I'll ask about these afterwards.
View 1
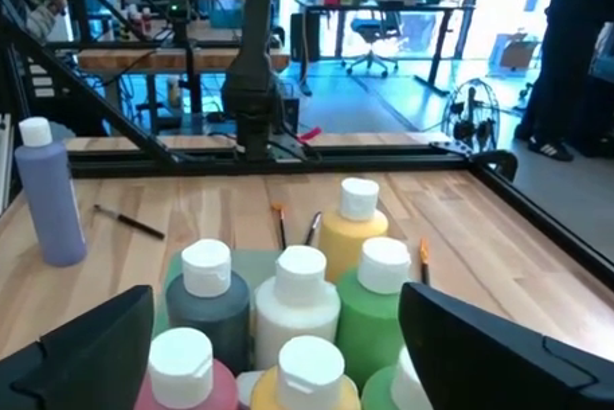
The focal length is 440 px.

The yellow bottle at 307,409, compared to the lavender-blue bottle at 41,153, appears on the right side in the image.
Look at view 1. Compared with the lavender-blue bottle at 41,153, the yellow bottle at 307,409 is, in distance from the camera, closer.
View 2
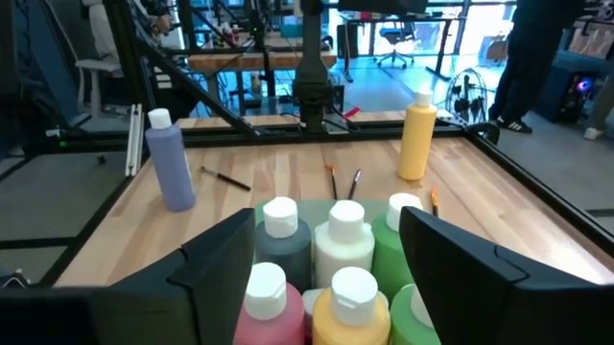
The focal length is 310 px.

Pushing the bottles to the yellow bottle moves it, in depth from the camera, farther
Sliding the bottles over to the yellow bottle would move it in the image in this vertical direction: up.
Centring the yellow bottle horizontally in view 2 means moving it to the left.
